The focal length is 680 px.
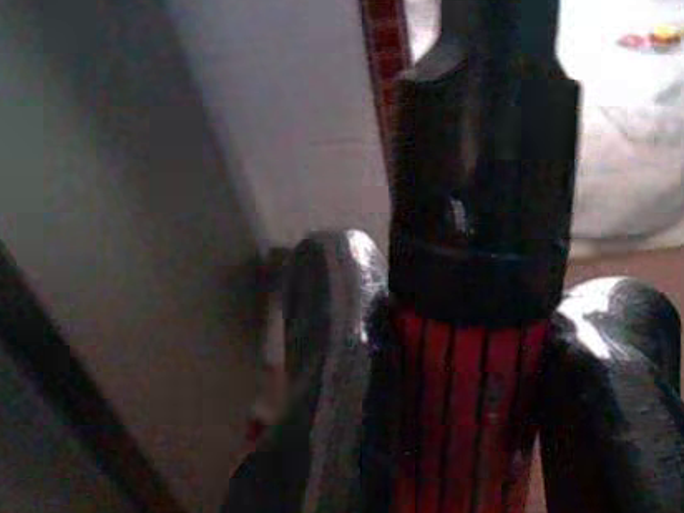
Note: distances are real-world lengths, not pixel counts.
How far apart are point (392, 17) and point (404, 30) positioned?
2.7 centimetres

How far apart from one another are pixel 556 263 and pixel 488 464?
0.03 m

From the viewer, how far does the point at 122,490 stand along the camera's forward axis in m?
0.72

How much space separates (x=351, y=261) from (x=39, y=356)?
57.8 cm

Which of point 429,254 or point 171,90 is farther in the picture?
point 171,90

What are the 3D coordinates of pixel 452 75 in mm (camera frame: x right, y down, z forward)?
(12, -19, 70)

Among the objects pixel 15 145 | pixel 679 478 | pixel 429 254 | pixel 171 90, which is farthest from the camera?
pixel 171 90

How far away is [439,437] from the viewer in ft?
0.29

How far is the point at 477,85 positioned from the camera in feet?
0.23

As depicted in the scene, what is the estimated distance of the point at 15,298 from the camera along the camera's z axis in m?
0.57

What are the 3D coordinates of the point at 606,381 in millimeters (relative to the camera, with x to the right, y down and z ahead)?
(29, 14, 70)

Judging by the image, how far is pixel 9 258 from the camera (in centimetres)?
56.3

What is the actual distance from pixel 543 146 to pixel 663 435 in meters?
0.03

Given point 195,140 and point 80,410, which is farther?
point 195,140

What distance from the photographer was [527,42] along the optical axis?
0.07m

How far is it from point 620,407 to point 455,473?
0.03 metres

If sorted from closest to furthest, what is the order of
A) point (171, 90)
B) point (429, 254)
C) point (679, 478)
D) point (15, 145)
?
point (679, 478) → point (429, 254) → point (15, 145) → point (171, 90)

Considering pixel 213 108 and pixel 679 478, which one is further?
pixel 213 108

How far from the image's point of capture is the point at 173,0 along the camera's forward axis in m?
1.02

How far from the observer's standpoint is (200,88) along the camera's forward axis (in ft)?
3.51

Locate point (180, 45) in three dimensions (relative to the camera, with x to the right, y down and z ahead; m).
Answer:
(-0.231, -0.304, 1.025)

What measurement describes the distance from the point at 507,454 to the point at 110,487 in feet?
2.35

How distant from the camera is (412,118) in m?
0.07
